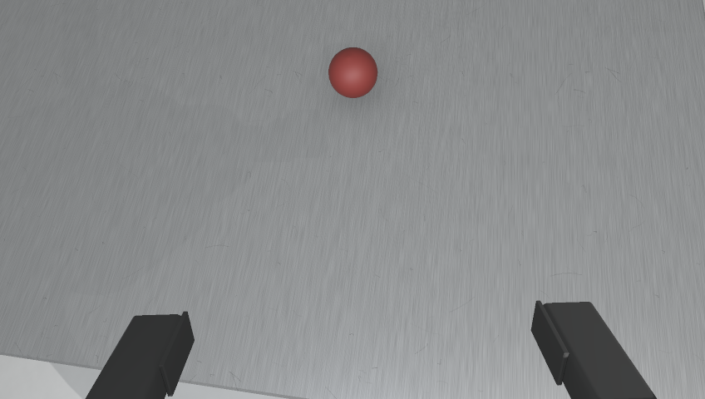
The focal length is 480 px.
Straight-line distance, the ball at <352, 72> to the spot at <665, 239>: 245mm.
Along the camera's viewing axis, the ball at <352, 72> is 371mm out.
The difference in camera distance, the spot at <154, 140> minus the spot at <665, 239>, is 112mm.
The image puts the spot at <311, 108> at a depth of 410mm.
The camera's distance to the spot at <332, 81> is greater than its distance to the spot at <624, 288> by 74mm.
